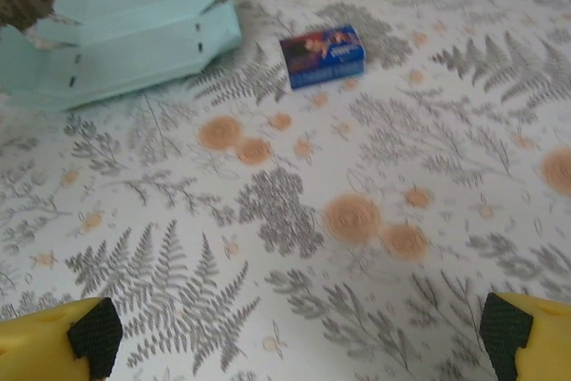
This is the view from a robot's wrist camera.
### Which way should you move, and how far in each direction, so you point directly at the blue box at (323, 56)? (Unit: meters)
Right 0.025 m / up 0.023 m.

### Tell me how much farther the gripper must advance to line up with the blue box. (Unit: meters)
Around 0.286 m.

